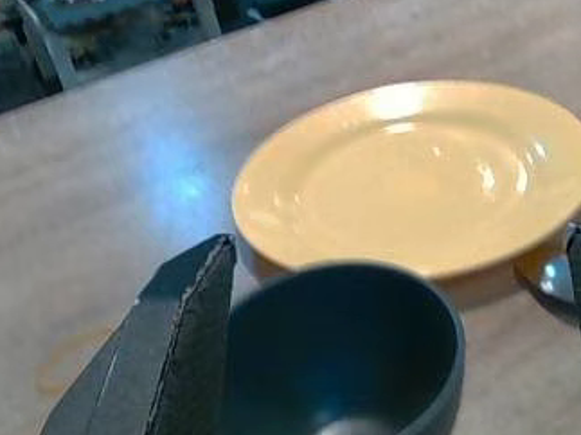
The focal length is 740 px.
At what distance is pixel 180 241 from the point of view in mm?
420

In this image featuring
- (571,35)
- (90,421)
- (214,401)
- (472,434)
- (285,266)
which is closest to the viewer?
(90,421)

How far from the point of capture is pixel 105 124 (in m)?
0.59

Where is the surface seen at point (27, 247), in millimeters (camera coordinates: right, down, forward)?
(-158, 17, 457)

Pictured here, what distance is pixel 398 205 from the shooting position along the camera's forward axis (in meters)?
0.39

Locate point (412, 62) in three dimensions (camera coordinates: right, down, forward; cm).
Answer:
(9.6, -12.3, 55.9)

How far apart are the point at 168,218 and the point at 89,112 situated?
21.4 centimetres

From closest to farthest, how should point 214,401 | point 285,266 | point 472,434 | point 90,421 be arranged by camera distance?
point 90,421 < point 214,401 < point 472,434 < point 285,266

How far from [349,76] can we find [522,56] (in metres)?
0.13

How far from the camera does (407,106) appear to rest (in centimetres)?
46.9

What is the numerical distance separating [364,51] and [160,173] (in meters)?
0.21

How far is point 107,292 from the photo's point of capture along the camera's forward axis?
39.8 cm

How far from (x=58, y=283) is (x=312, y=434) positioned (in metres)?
0.20

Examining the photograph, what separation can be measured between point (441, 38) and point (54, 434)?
0.56m

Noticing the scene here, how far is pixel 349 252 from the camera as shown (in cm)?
36.1

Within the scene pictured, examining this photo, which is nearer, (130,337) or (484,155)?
(130,337)

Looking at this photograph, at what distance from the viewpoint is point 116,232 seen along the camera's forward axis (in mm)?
446

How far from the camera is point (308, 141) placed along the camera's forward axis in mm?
458

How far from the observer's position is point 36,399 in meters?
0.34

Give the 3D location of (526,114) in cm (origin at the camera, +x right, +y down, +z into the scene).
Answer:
(14.2, -6.2, 42.5)

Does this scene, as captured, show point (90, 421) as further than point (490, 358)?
No

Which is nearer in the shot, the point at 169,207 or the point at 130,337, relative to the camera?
the point at 130,337

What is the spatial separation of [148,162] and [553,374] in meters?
0.32
